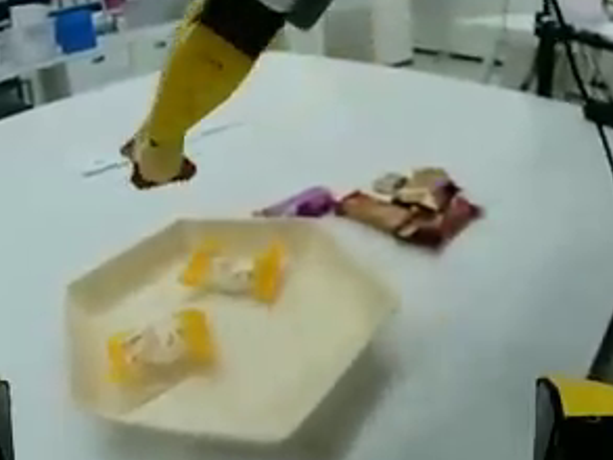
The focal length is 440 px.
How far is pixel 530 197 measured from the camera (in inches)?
17.07

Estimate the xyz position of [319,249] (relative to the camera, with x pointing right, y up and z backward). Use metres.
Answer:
(0.010, -0.015, -0.341)

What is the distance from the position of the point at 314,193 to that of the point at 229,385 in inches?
8.94

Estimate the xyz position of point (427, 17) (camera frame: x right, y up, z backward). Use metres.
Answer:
(1.428, 2.368, -4.490)

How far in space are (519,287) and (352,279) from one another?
0.448 ft

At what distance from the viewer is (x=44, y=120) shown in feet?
2.722

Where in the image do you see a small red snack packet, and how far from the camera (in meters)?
[145,166], 0.173 meters

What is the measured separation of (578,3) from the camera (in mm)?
765

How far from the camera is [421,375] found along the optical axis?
0.839 feet

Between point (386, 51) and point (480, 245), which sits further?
point (386, 51)

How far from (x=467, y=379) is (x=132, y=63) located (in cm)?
264.7

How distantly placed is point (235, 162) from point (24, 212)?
0.277 metres

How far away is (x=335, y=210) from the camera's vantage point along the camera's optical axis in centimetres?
42.5

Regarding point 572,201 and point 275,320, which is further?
point 572,201

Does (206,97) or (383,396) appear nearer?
(206,97)

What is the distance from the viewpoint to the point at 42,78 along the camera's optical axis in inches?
98.07

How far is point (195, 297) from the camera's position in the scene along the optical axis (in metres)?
0.318

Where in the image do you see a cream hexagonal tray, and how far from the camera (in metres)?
[298, 381], 0.251 metres

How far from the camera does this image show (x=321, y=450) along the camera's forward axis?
21.5 cm
